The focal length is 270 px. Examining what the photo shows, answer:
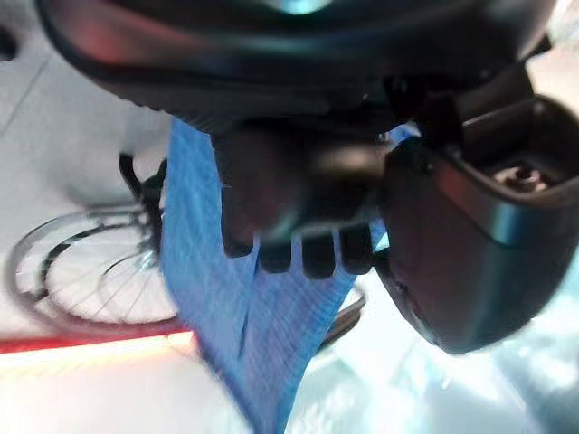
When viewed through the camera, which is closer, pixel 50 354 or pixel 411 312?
pixel 411 312

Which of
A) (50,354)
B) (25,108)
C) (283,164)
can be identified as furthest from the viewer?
(50,354)

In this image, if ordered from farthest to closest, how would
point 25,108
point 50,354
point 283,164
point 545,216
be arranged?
1. point 50,354
2. point 25,108
3. point 283,164
4. point 545,216

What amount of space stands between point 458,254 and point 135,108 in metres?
0.833

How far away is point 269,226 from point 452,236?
48 mm

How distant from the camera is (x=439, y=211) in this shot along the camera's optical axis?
61mm

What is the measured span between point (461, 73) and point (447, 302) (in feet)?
0.168

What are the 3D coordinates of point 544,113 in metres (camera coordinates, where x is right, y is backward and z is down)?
(0.046, -0.052, -0.021)

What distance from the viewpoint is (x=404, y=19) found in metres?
0.041

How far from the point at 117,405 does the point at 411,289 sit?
1203 millimetres

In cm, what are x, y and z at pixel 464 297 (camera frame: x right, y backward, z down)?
(3.7, -6.3, 1.6)

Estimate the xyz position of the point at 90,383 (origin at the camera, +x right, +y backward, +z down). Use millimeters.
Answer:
(-722, -921, 539)

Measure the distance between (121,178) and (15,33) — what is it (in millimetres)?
350

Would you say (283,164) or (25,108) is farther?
(25,108)

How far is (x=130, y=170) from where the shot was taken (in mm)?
752

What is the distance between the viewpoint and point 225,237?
142 millimetres

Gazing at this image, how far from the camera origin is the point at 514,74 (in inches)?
1.98

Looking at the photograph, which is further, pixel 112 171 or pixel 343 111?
pixel 112 171

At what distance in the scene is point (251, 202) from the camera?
82 millimetres

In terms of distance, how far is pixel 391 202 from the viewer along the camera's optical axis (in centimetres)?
7.7

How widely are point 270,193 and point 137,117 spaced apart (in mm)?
799

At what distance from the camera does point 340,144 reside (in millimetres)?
75

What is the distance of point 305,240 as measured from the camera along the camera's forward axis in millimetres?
138
